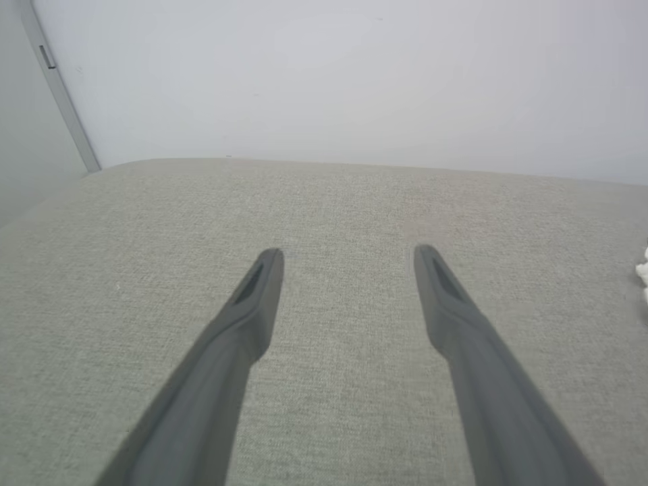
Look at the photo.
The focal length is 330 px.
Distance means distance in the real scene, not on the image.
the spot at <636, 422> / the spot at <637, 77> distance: 56 centimetres.
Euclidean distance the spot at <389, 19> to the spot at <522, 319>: 46 centimetres.
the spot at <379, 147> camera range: 58 centimetres.
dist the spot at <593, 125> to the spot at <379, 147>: 36 centimetres.
